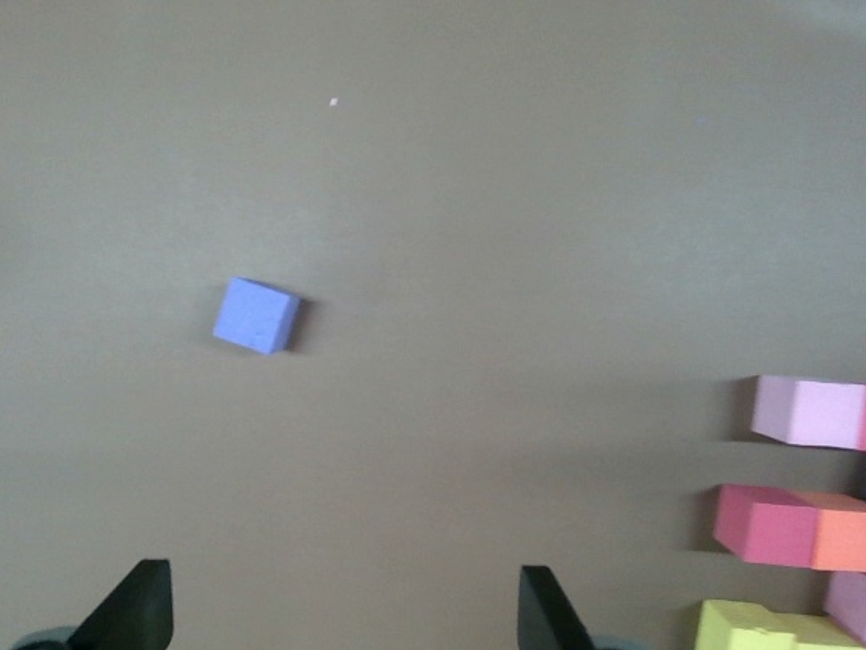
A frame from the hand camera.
- If you swept your eyes up from the bottom edge of the picture, which of the deep pink block seen at (766,525) or the purple block seen at (258,313) would you come to first?
A: the purple block
B: the deep pink block
- B
- Going from the bottom of the image toward the top, which do you get to later: the deep pink block seen at (766,525) or the purple block seen at (258,313)?
A: the purple block
B: the deep pink block
- A
- If a box is put right beside the deep pink block seen at (766,525) on its left-hand side in the picture, is it horizontally closer to the purple block seen at (258,313) than the deep pink block seen at (766,525) is?
A: no
B: yes
- B
- If the deep pink block seen at (766,525) were nudged slightly leftward in the image, would it get farther sideways from the purple block seen at (258,313)?
A: no
B: yes
- A
